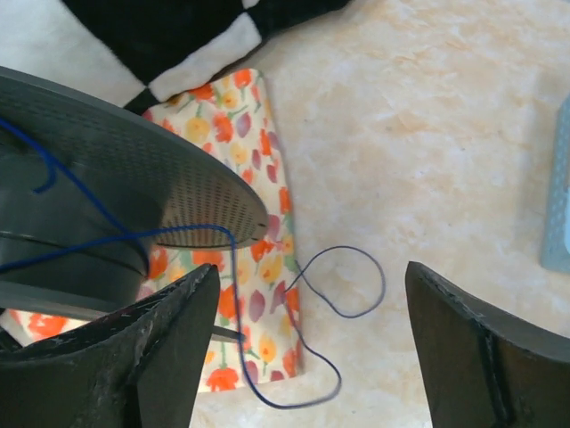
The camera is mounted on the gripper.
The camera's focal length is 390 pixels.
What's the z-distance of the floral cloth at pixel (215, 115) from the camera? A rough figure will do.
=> 46 cm
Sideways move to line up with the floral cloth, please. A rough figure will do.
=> left by 12 cm
